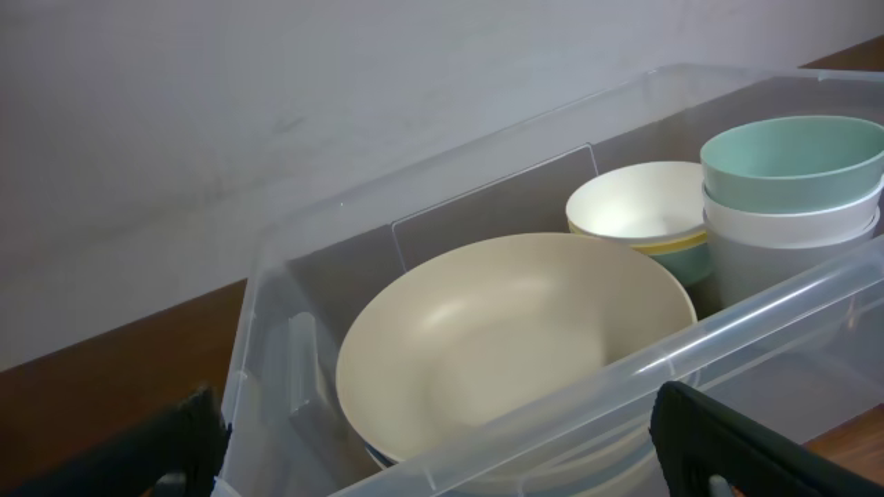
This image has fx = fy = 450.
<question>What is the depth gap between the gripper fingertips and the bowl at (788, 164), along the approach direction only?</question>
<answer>18.1 cm.</answer>
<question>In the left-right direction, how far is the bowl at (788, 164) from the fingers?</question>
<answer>19.8 cm to the right.</answer>
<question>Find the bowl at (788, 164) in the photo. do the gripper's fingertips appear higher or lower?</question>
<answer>Lower.</answer>
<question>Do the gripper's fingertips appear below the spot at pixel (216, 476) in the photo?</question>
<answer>No.</answer>
